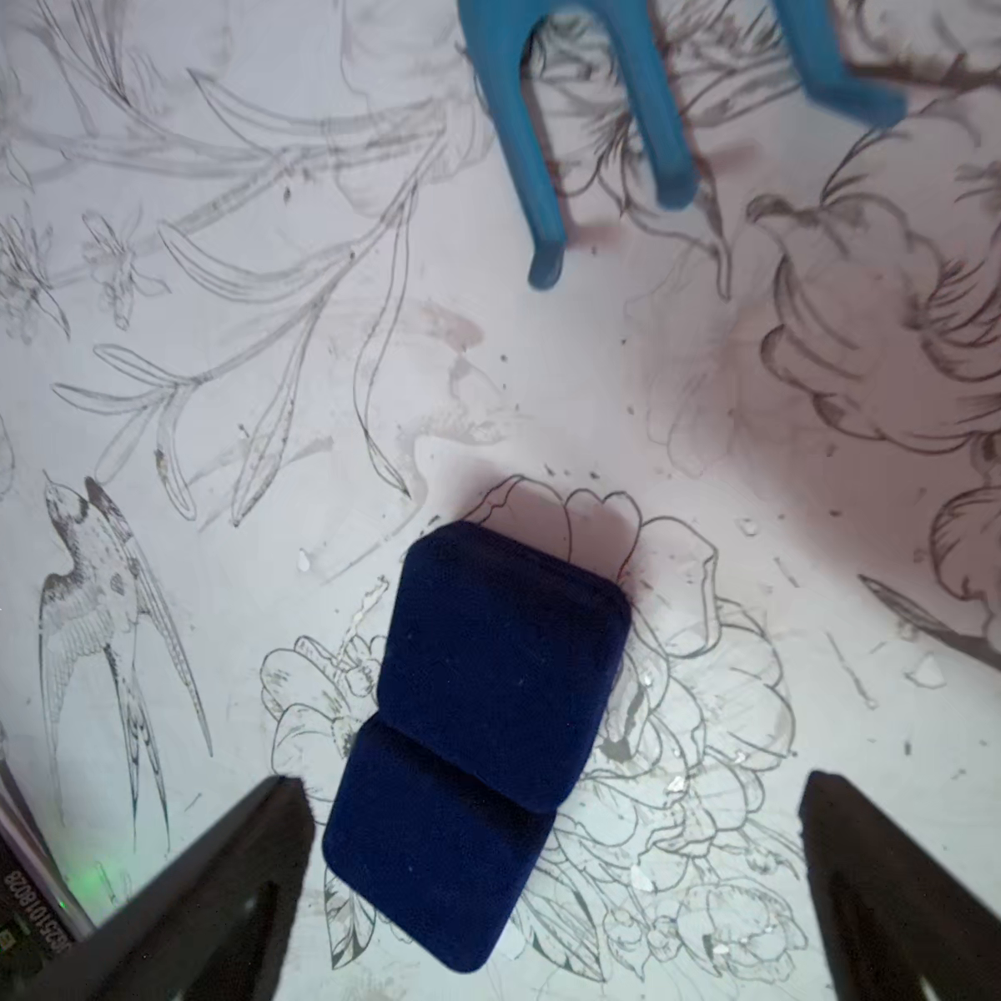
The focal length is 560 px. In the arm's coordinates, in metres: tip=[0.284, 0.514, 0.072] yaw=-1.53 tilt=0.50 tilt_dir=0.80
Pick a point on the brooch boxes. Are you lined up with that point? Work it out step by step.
Brooch boxes: at (502, 668)
Spot straight below the gripper: (614, 705)
Gap right in the image ≈ -0.026 m
Gap up in the image ≈ 0.007 m
Image right, in the arm's axes = (cos(yaw), sin(yaw)) = (cos(-1.53), sin(-1.53)) = (0.041, -0.999)
Image up, in the arm's axes = (-sin(yaw), cos(yaw)) = (0.999, 0.041)
Move = gap right · image right + gap up · image up = -0.026 · (0.041, -0.999) + 0.007 · (0.999, 0.041) = (0.006, 0.026) m
Goal = tip + move = (0.284, 0.514) + (0.006, 0.026) = (0.290, 0.540) m
Distance to move = √(0.006² + 0.026²) = 0.027 m
Lined up (within 0.02 m)? 0.027 ≥ 0.02, so no
